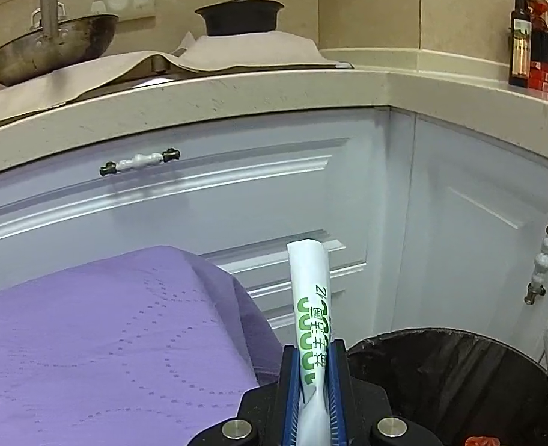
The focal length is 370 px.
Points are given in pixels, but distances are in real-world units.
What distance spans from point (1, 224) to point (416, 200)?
698mm

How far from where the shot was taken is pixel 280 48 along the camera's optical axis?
2.160 ft

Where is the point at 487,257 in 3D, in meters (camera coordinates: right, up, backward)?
(0.296, -0.042, -0.450)

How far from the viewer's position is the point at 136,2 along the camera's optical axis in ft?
2.681

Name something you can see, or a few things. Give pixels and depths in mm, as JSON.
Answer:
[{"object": "purple-covered table", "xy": [36, 379], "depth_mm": 234}, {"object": "black pot", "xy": [238, 14], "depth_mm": 701}, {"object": "wok", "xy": [50, 47], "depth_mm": 544}, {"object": "beige L-shaped counter", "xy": [247, 97], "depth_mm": 514}, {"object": "bin", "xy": [457, 384], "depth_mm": 342}]

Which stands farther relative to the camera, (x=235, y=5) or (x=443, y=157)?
(x=235, y=5)

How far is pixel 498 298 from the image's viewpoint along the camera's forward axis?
1.429 feet

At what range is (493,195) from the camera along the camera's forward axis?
424mm

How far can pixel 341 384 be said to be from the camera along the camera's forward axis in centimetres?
9.0

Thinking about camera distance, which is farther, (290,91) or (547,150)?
(290,91)

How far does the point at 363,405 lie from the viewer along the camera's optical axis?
8.2 cm

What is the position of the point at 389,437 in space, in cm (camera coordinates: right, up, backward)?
(2.4, -4.5, -6.6)

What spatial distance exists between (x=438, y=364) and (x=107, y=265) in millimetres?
391

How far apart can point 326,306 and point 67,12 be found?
3.497 feet

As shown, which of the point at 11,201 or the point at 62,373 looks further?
the point at 11,201

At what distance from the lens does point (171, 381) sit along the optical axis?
0.236 meters

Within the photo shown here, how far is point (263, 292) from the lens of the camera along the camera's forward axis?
693 mm

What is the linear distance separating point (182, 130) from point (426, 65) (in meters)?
0.489
